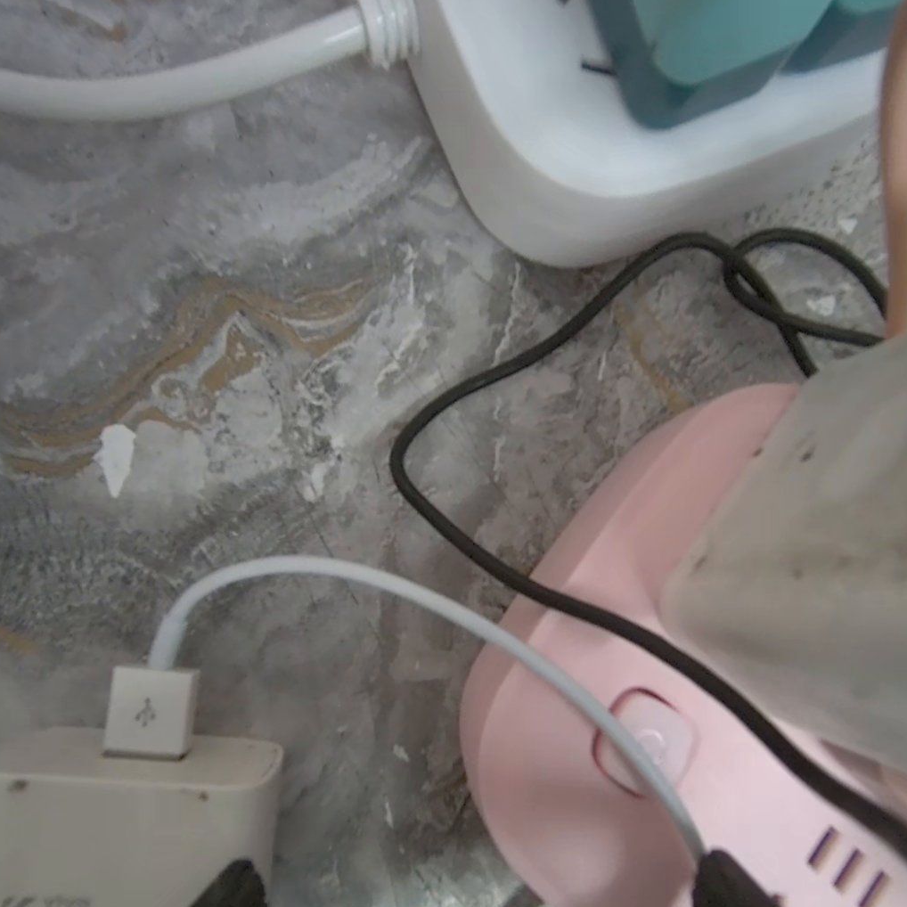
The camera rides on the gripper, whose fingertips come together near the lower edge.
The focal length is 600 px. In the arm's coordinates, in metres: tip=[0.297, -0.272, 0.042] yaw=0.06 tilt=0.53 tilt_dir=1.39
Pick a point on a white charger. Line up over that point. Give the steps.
White charger: pixel (111, 818)
Where the gripper would land: (450, 811)
Error right in the picture: about -0.055 m
Error up in the picture: about 0.011 m
Picture right, in the arm's axes = (cos(yaw), sin(yaw)) = (cos(0.06), sin(0.06)) = (0.998, 0.060)
Picture up, in the arm's axes = (-sin(yaw), cos(yaw)) = (-0.060, 0.998)
Move = error right * picture right + error up * picture up = -0.055 * (0.998, 0.060) + 0.011 * (-0.060, 0.998) = (-0.056, 0.008) m
Goal = tip + move = (0.297, -0.272) + (-0.056, 0.008) = (0.241, -0.264) m
Distance to move = sqrt((-0.056)^2 + 0.008^2) = 0.057 m
Lined up before moving (within 0.02 m)? 0.057 >= 0.02, so no
